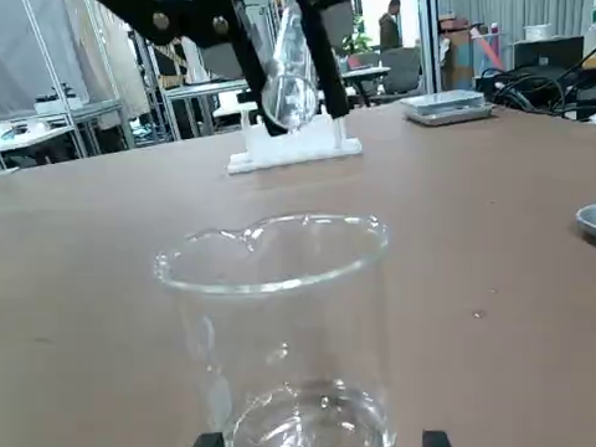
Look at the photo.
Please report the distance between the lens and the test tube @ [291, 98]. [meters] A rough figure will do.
0.26m.
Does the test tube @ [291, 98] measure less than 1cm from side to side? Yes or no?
No.
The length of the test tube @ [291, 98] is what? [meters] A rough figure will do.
0.07m.
